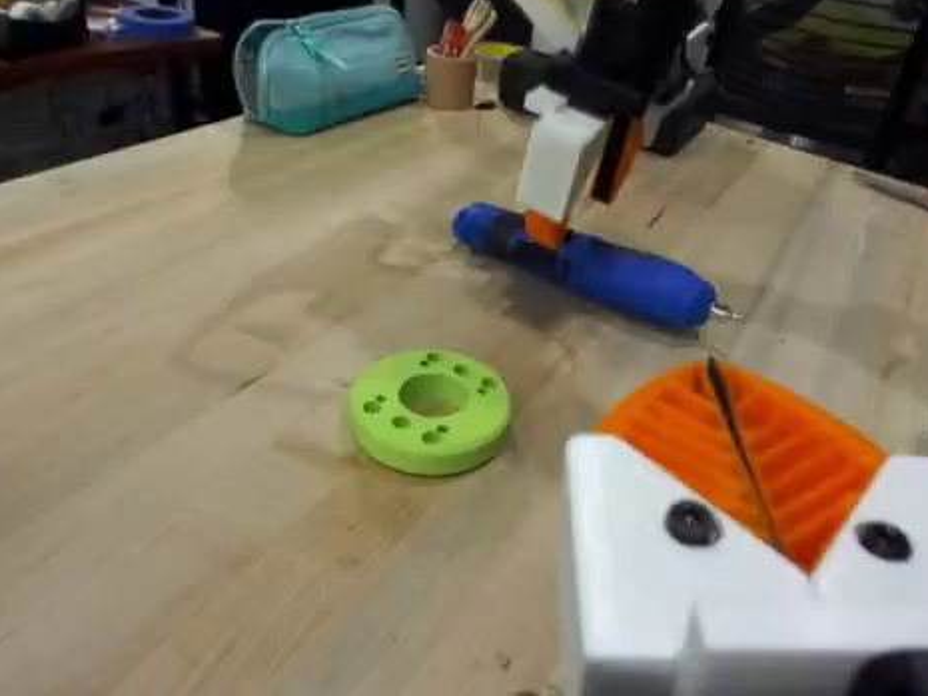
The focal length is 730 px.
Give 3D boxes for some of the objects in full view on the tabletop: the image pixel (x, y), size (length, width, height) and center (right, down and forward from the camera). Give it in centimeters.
1. green round disc: [434, 413], [8.5, 8.0, 2.1], [-1.9, 3.9, 41.0] cm

